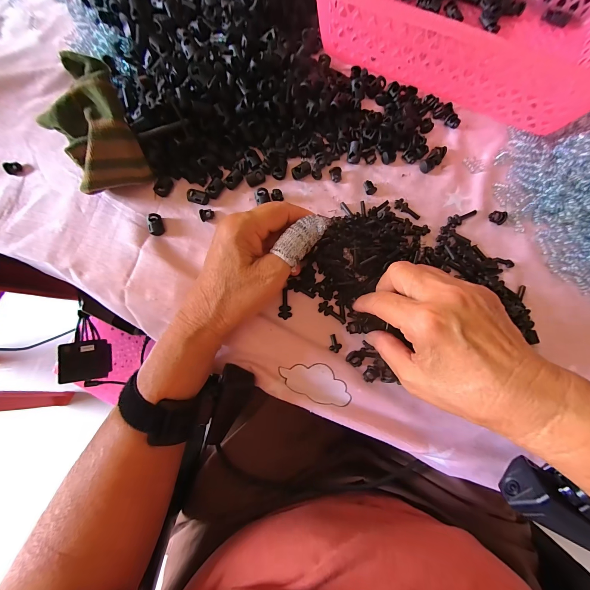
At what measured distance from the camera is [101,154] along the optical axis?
0.24 m

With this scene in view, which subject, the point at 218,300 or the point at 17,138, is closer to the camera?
the point at 218,300

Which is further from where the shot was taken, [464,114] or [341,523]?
[464,114]

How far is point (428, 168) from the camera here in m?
0.28

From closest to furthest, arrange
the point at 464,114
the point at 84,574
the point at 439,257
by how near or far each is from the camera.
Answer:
1. the point at 84,574
2. the point at 439,257
3. the point at 464,114

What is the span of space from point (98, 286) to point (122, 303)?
0.03 m

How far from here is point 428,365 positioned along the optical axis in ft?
0.57

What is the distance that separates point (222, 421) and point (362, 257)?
0.679ft

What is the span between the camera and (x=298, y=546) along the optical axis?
0.20 meters

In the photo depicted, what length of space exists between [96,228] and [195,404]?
209 mm

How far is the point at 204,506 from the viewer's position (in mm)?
266

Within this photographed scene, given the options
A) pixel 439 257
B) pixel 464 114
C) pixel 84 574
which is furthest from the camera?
pixel 464 114

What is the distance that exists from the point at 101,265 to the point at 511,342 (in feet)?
1.14

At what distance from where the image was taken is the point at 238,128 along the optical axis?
26.9 cm

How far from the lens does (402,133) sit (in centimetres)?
27.1

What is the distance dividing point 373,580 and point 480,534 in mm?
144

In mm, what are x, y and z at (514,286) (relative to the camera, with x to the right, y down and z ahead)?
(212, -8, 259)

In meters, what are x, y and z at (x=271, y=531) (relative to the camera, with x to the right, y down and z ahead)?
(-0.019, 0.195, 0.221)

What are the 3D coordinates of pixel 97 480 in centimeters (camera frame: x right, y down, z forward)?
(-13.8, 12.9, 18.6)

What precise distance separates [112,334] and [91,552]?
48.0cm

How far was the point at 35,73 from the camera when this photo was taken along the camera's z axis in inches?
11.78

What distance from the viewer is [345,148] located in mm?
280

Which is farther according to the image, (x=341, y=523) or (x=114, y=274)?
(x=114, y=274)
